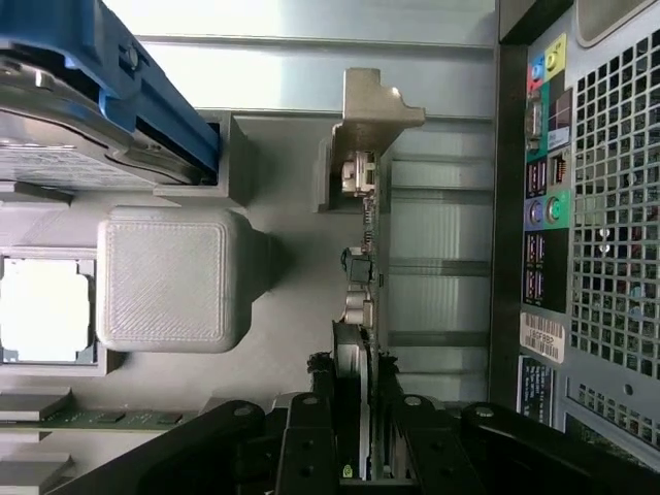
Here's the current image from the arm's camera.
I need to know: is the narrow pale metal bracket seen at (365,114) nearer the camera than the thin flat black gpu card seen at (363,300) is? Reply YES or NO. YES
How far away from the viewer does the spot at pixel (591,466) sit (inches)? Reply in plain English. The depth of the spot at pixel (591,466) is 3.1 in.
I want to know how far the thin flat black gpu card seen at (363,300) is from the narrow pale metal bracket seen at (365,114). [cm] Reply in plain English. Straight-line distance, the thin flat black gpu card seen at (363,300) to the narrow pale metal bracket seen at (365,114): 6.7 cm.
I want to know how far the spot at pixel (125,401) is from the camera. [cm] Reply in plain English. From where the picture was taken, the spot at pixel (125,401) is about 21.5 cm away.
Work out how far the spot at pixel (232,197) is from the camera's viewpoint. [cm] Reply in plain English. The distance from the camera to the spot at pixel (232,197) is 18.1 cm.
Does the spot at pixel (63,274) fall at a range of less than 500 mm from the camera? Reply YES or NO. YES
